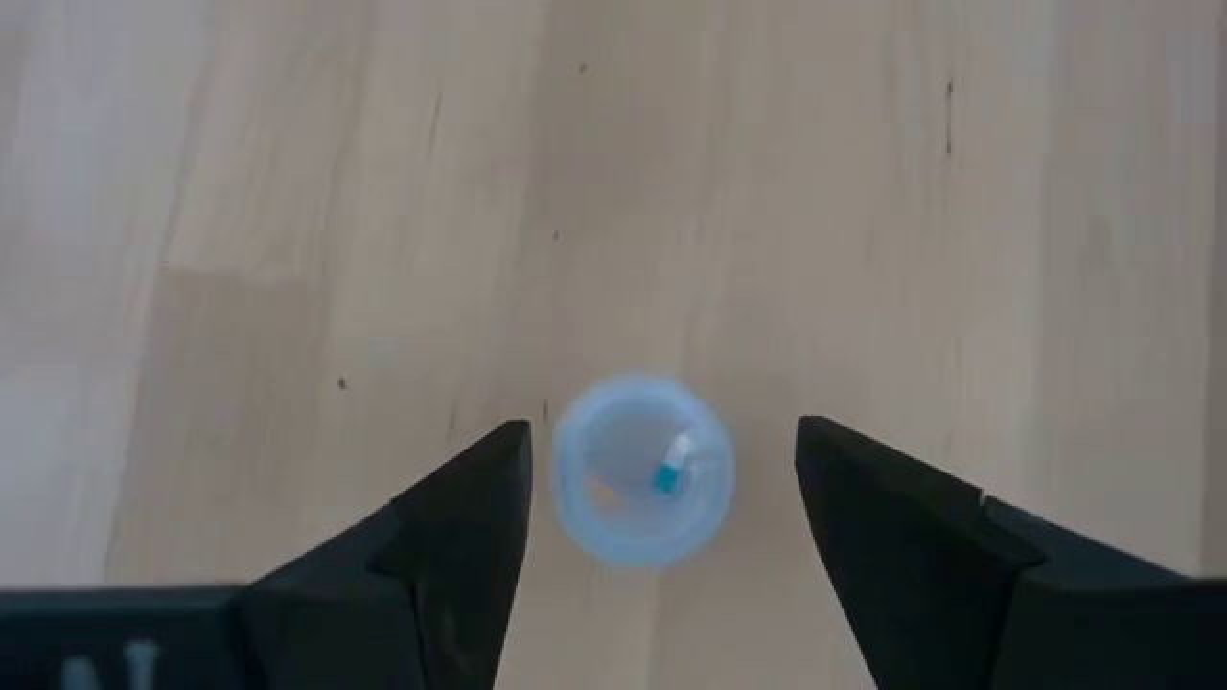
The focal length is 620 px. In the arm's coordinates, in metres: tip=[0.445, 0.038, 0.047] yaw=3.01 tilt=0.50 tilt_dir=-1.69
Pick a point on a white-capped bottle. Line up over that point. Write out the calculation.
White-capped bottle: pixel (643, 470)
Where the gripper would land: (649, 438)
Gap right in the image ≈ -0.002 m
Gap up in the image ≈ -0.008 m
Image right, in the arm's axes = (cos(yaw), sin(yaw)) = (cos(3.01), sin(3.01)) = (-0.991, 0.131)
Image up, in the arm's axes = (-sin(yaw), cos(yaw)) = (-0.131, -0.991)
Move = gap right × image right + gap up × image up = -0.002 × (-0.991, 0.131) + (-0.008) × (-0.131, -0.991) = (0.003, 0.008) m
Target = tip + move = (0.445, 0.038) + (0.003, 0.008) = (0.448, 0.046) m
Distance to move = √(0.003² + 0.008²) = 0.009 m
Lined up before moving (within 0.02 m)? 0.009 < 0.02, so yes
